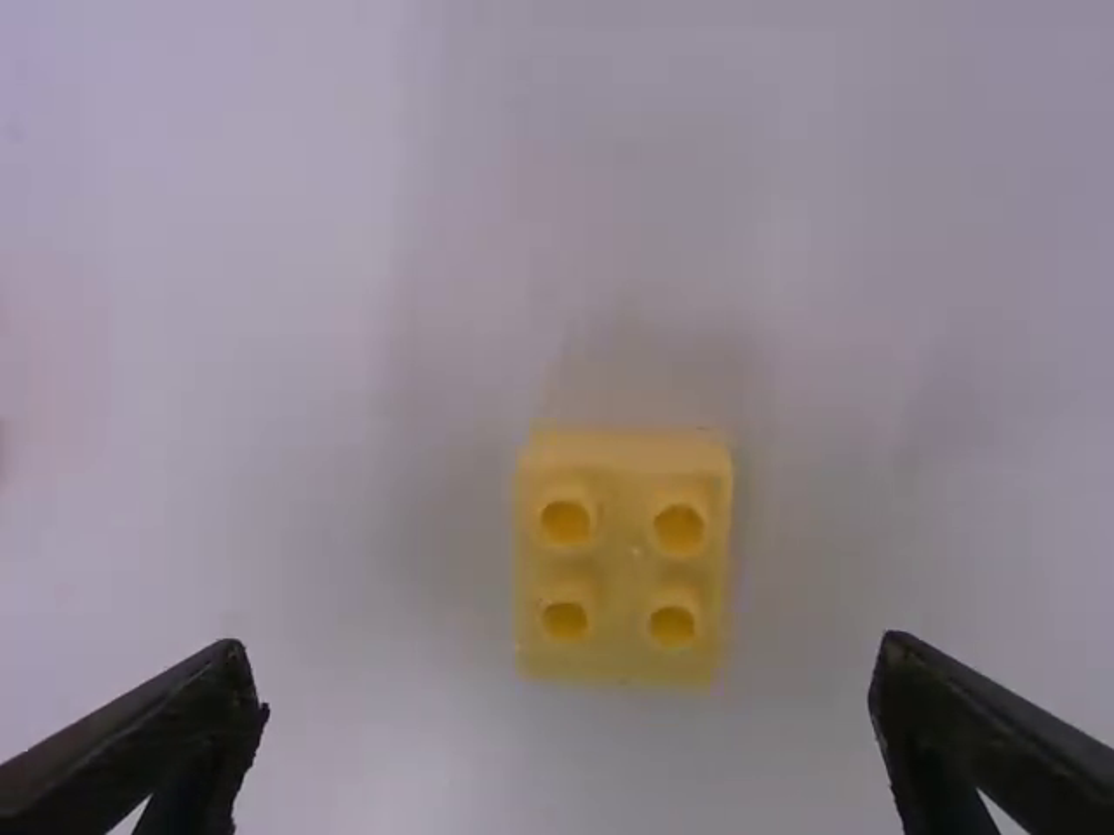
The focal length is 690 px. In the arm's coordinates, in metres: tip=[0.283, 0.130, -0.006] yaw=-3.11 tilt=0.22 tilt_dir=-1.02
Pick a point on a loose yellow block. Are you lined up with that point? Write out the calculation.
Loose yellow block: pixel (624, 559)
Spot straight below the gripper: (570, 639)
Error right in the image ~ 0.007 m
Error up in the image ~ 0.014 m
Image right, in the arm's axes = (cos(yaw), sin(yaw)) = (cos(-3.11), sin(-3.11)) = (-1.000, -0.032)
Image up, in the arm's axes = (-sin(yaw), cos(yaw)) = (0.032, -1.000)
Move = error right * image right + error up * image up = 0.007 * (-1.000, -0.032) + 0.014 * (0.032, -1.000) = (-0.007, -0.014) m
New position = tip + move = (0.283, 0.130) + (-0.007, -0.014) = (0.276, 0.116) m
Length of the move = sqrt((-0.007)**2 + (-0.014)**2) = 0.016 m
Lined up (within 0.02 m)? 0.016 < 0.02, so yes
